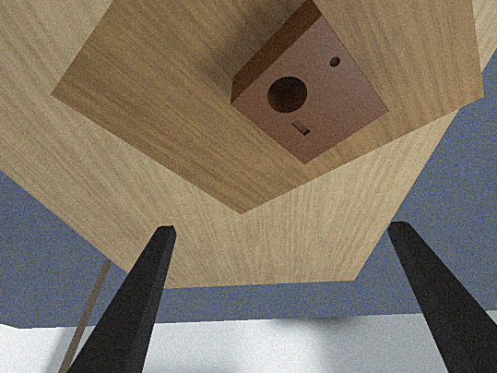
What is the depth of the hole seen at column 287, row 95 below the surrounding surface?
Approx. 4.1 cm
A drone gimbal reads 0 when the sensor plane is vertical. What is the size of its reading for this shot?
Approx. 40°
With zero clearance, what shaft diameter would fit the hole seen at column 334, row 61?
Approx. 0.8 cm
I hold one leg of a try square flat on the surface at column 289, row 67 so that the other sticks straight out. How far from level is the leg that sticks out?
Approx. 90°
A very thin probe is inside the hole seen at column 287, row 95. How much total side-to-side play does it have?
Approx. 3.3 cm
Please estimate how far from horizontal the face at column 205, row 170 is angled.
Approx. 0°
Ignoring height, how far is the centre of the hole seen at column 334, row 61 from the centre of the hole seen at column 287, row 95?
Approx. 4.2 cm
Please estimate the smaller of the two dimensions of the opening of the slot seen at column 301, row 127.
Approx. 0.7 cm
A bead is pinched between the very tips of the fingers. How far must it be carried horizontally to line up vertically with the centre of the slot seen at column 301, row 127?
Approx. 5.1 cm
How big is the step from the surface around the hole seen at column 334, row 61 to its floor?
Approx. 0.6 cm
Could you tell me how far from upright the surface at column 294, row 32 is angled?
Approx. 0°
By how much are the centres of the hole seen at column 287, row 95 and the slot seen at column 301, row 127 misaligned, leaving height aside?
Approx. 3.6 cm
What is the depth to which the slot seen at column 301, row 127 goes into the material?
Approx. 0.5 cm
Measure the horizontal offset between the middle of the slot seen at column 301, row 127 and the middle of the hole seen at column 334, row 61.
Approx. 6.2 cm
